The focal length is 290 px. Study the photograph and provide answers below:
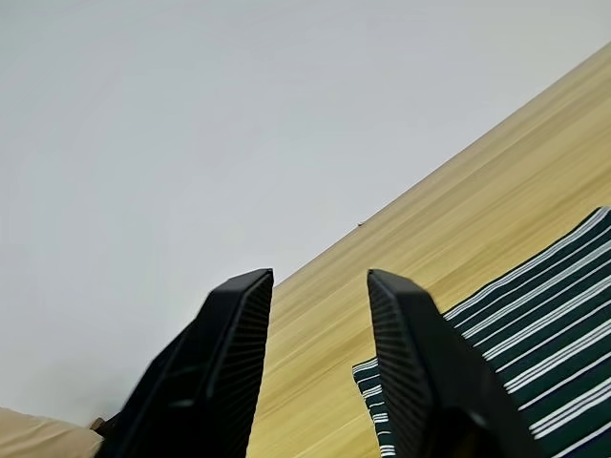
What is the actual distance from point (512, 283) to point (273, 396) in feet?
1.03

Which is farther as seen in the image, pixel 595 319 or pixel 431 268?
pixel 431 268

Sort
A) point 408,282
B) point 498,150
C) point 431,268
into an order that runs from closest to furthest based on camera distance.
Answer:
point 408,282 → point 431,268 → point 498,150

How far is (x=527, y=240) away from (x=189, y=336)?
39.6cm

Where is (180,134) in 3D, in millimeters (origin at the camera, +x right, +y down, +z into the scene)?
(-307, -267, 682)

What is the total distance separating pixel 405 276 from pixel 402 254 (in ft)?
0.26

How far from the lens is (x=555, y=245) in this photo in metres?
0.31

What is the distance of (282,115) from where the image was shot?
2.246 ft

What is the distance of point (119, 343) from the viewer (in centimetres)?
85.0

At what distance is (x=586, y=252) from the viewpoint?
0.27m

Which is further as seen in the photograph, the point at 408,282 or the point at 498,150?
the point at 498,150

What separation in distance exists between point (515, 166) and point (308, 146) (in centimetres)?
42.9

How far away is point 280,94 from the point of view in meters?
0.67

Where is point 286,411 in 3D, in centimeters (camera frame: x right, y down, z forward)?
(-2.9, 19.4, 34.2)

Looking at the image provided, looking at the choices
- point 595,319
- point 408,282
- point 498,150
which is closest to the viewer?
point 408,282

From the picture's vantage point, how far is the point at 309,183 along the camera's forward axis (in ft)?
2.43

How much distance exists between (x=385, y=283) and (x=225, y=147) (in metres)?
0.70

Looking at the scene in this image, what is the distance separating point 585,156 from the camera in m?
0.40

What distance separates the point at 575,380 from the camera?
0.628 feet

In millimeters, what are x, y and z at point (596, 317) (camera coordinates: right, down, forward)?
(216, 53, 216)

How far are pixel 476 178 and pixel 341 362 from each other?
44.6 cm

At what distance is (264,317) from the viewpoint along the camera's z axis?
0.277 ft

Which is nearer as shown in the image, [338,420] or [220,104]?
[338,420]
